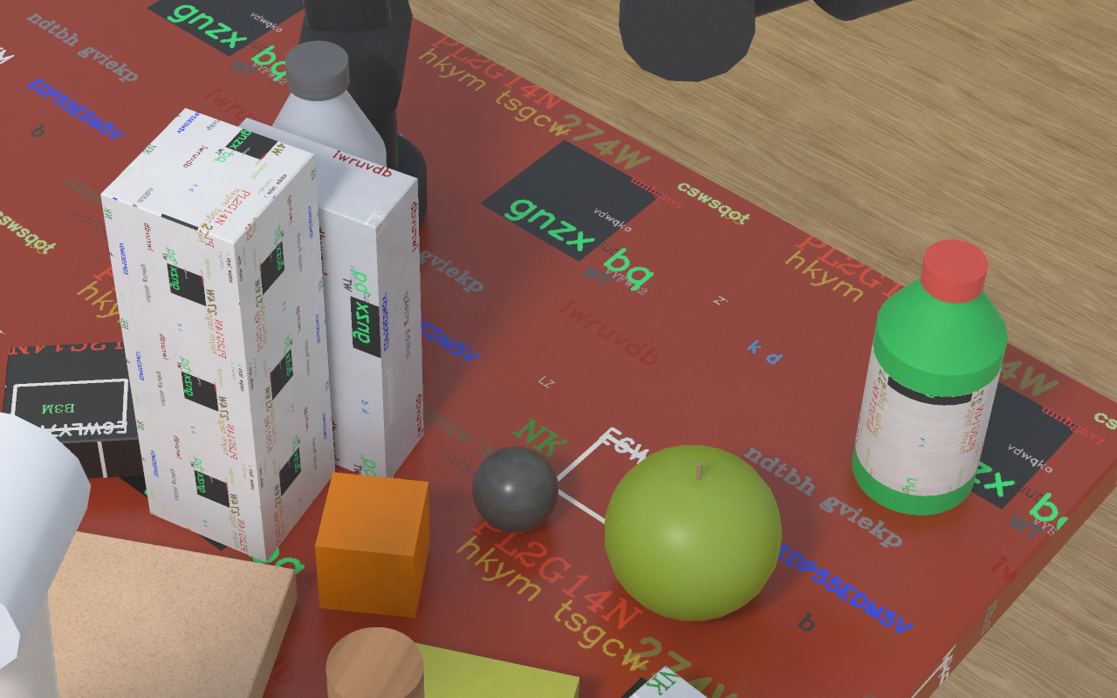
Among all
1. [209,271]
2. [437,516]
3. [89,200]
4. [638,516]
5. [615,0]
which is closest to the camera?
[209,271]

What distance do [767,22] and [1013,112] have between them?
0.34 meters

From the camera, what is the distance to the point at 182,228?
3.184ft

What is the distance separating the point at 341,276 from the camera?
1058mm

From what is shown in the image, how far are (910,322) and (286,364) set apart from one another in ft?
0.96

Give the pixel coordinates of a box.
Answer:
[224,329]

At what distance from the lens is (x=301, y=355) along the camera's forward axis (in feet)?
3.50

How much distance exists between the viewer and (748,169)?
106.45 inches

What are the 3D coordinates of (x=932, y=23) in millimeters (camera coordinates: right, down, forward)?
(479, -416, 2914)

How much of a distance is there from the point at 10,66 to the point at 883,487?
600 mm

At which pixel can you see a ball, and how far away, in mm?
(515, 489), 1101 mm

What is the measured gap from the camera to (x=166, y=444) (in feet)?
3.56

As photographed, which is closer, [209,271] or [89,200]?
[209,271]

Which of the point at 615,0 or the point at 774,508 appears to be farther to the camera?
the point at 615,0

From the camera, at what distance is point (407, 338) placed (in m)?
1.11

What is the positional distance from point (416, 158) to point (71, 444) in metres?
0.27

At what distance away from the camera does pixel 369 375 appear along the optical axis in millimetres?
1097

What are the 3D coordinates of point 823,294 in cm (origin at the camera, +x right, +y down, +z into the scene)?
(14.6, -3.0, 125.7)

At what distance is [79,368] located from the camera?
3.814 feet
